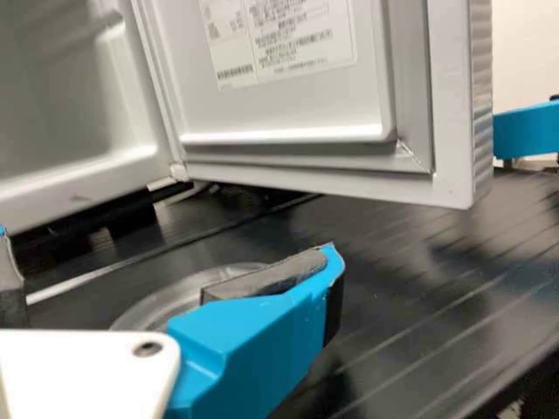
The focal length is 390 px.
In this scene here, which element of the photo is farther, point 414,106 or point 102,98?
point 102,98

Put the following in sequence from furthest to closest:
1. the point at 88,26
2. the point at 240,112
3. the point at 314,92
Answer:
the point at 88,26, the point at 240,112, the point at 314,92

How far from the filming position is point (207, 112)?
1.169 ft

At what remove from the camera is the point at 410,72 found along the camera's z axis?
201mm

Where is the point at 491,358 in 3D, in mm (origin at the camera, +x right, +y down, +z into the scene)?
(86, 61, 159)

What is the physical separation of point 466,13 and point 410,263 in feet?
0.449

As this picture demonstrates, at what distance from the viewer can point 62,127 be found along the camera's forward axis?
550 millimetres

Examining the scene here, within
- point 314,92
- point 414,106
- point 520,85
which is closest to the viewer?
point 414,106

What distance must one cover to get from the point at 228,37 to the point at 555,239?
26.0cm

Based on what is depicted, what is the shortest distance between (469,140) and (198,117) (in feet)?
0.822

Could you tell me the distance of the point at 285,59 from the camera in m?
0.265

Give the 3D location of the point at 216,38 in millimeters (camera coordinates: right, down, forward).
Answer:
(-47, -132, 311)

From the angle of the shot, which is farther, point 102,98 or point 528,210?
point 102,98

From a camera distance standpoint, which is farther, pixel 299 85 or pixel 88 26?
pixel 88 26

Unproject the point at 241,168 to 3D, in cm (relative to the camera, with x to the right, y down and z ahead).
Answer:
(-3.1, -3.4, 34.7)

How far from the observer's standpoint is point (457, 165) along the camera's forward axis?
0.657 feet

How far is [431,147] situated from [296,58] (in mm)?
107

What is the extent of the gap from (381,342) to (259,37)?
0.212m

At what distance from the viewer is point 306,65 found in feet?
0.830

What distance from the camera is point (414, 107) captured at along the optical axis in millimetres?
206

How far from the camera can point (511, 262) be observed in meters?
0.222

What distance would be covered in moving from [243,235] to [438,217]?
158mm

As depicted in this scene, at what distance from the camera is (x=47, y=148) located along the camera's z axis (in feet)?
1.906
